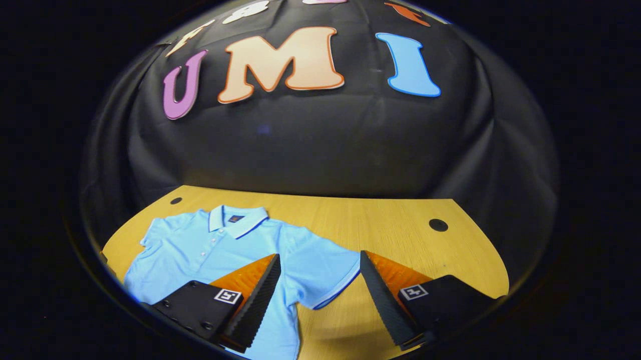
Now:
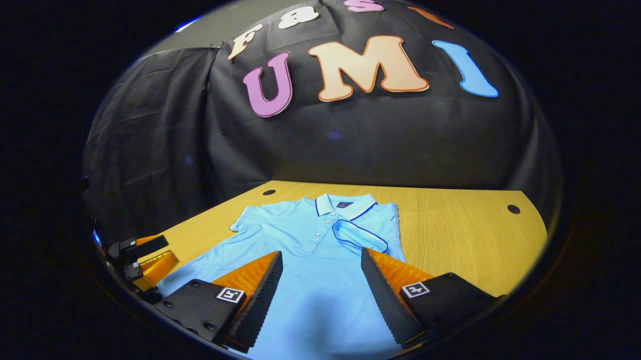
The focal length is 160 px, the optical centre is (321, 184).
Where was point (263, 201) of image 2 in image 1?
[168, 212]
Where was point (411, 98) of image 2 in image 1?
[319, 97]
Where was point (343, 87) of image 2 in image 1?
[244, 86]
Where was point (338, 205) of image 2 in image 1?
[230, 219]
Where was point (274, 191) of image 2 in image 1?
[181, 199]
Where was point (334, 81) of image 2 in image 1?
[237, 80]
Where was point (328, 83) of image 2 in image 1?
[231, 83]
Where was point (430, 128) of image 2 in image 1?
[337, 131]
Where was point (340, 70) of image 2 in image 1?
[247, 67]
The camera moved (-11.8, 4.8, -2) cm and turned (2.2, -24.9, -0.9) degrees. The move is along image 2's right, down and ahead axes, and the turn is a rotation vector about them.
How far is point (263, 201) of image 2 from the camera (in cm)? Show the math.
Match in image 1: (168, 212)
Lens distortion: too large to triangulate
Depth by eye ≈ 54.7 cm
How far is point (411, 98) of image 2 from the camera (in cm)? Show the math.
Match in image 1: (319, 97)
Lens distortion: too large to triangulate
Depth by eye ≈ 35.4 cm
